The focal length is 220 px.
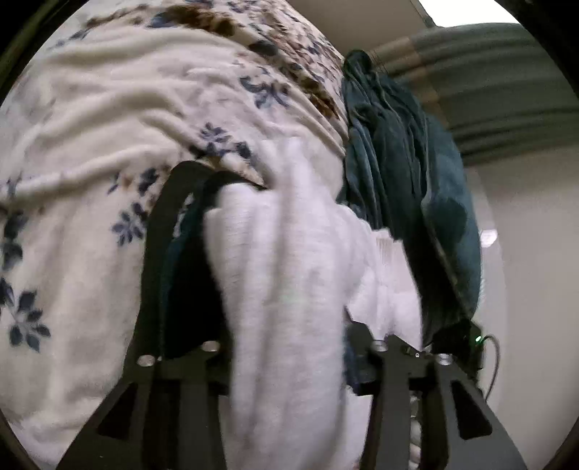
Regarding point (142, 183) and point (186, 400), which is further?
point (142, 183)

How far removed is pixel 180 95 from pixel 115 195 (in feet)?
0.493

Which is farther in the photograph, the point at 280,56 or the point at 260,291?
the point at 280,56

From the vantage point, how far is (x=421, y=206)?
34.3 cm

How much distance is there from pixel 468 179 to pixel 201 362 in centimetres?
152.3

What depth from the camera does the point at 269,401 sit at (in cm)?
7.1

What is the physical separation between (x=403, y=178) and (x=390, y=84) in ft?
1.371

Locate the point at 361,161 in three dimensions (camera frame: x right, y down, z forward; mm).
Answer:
(142, -173, 421)

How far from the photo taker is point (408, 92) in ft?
1.875

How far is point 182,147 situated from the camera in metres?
0.211

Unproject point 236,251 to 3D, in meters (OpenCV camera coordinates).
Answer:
(-0.027, 0.003, 0.103)

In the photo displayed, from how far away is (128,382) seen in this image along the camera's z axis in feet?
0.161

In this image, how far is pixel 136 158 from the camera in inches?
6.79

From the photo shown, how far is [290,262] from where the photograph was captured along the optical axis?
9.8 centimetres

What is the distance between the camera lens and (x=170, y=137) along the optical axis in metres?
0.199

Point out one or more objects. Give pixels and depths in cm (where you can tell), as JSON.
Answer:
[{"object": "knit", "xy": [290, 271], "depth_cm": 9.5}, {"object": "pale wall", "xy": [536, 289]}, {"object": "black cloth", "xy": [163, 253]}, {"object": "pleated curtain", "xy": [507, 90]}, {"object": "floral blanket", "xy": [109, 127]}, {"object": "teal cloth", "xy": [398, 181], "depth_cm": 41.1}]

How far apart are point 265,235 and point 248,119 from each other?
9.99 inches

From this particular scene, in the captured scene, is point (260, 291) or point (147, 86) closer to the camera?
point (260, 291)
